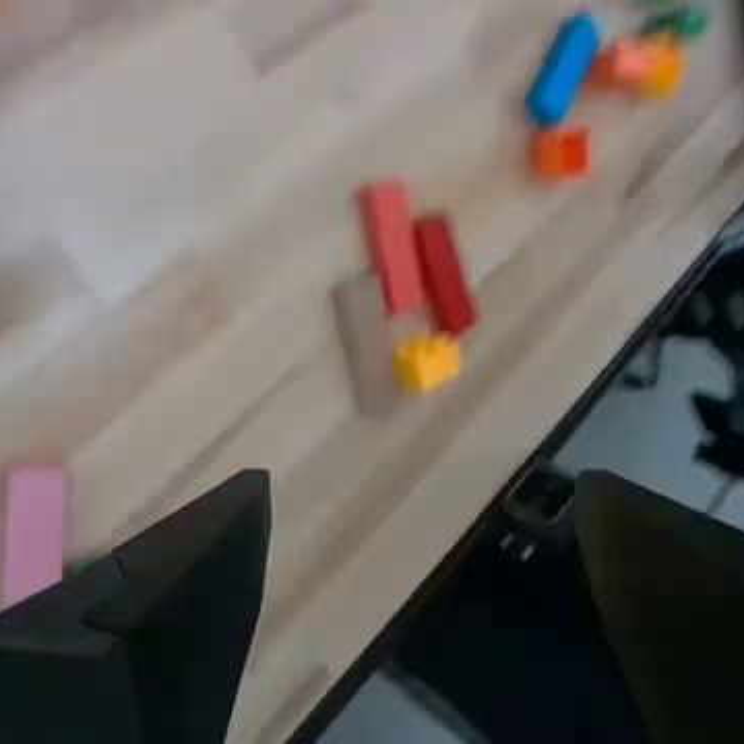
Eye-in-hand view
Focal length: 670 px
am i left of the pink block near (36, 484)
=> Nope
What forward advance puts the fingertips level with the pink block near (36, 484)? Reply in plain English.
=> I'd say 17.5 centimetres.
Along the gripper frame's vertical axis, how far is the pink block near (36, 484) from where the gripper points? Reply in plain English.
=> Shift 9.5 centimetres down.
